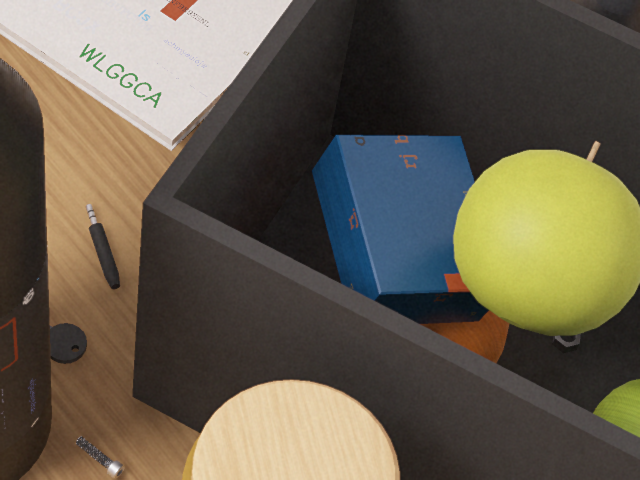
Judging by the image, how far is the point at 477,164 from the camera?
3.026ft

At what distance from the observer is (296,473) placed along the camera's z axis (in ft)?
2.26

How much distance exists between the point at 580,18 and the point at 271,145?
15.8 cm

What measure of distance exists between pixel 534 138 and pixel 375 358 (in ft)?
0.66

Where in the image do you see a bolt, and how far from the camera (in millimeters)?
(101, 458), 844 millimeters

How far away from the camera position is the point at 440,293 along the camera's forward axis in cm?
78.2

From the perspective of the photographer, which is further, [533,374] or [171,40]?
[171,40]

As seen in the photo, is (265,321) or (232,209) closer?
(265,321)

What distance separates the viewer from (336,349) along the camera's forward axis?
740mm

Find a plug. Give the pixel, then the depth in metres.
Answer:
[103, 250], 0.904 metres

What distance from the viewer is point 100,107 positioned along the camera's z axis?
962mm

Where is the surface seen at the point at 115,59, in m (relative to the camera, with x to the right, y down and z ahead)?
(-0.111, -0.098, 0.968)

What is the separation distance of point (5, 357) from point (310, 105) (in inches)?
8.97

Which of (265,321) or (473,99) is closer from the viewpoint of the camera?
(265,321)

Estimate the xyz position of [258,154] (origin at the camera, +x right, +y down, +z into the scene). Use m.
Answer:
(-0.029, -0.040, 0.835)

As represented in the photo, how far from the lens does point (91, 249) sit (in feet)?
2.99

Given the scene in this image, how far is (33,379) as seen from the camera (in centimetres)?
77.8

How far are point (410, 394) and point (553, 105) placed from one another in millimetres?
193

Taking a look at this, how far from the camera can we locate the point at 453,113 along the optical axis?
90.1 centimetres
